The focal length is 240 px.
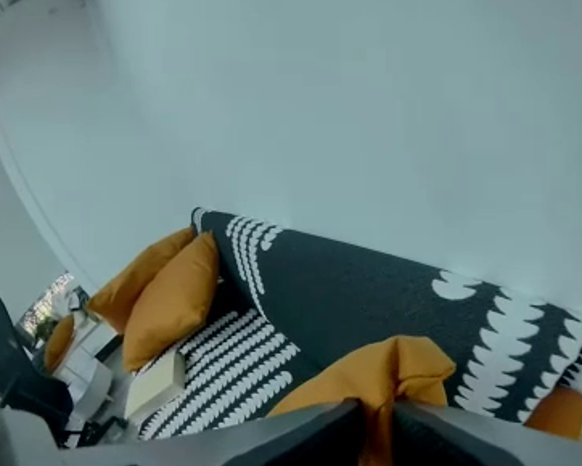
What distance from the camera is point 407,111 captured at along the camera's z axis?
7.45 inches

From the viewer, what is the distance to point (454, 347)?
0.587ft

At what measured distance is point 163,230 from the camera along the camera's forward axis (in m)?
2.035

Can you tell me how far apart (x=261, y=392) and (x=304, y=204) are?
0.437 m

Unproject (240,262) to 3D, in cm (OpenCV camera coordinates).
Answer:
(-14.5, 8.1, 70.8)

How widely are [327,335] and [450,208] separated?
30.1 centimetres

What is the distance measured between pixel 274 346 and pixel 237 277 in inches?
10.48

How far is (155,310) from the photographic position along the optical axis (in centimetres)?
76.2

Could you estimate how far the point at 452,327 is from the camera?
0.607 ft

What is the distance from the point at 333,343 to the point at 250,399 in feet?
0.953

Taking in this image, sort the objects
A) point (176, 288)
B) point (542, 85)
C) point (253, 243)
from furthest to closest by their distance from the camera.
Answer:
point (176, 288), point (253, 243), point (542, 85)

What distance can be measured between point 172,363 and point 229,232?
434 mm

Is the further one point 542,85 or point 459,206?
point 459,206

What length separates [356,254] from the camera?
326mm

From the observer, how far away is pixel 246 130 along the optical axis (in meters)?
0.460

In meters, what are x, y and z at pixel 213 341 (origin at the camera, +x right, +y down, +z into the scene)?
(-0.274, 0.345, 0.777)

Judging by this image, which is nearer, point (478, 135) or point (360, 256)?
point (478, 135)

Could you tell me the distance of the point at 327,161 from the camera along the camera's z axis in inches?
12.51

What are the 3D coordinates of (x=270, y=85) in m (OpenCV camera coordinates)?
(-0.036, -0.203, 0.335)

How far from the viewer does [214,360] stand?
0.681 metres

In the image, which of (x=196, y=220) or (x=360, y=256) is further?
(x=196, y=220)

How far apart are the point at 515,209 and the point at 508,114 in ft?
0.243

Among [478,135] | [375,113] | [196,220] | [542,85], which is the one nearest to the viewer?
[542,85]
